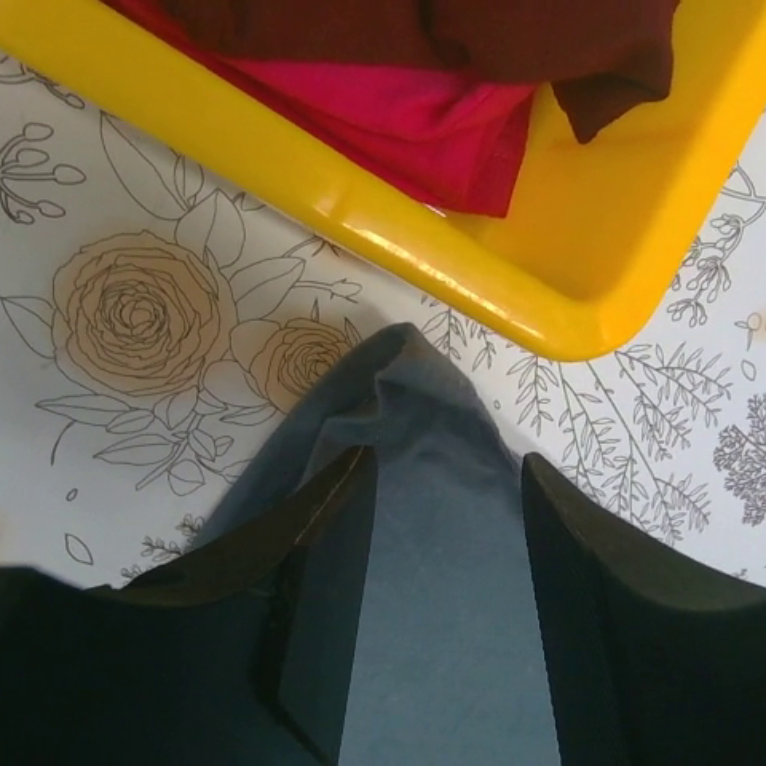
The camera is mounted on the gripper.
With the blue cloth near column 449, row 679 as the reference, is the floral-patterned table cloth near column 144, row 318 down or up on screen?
Up

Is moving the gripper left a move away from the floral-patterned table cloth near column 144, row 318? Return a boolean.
False

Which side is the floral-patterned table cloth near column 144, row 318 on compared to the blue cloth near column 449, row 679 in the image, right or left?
Left

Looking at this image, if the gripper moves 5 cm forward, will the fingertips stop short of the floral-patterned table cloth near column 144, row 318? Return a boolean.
False

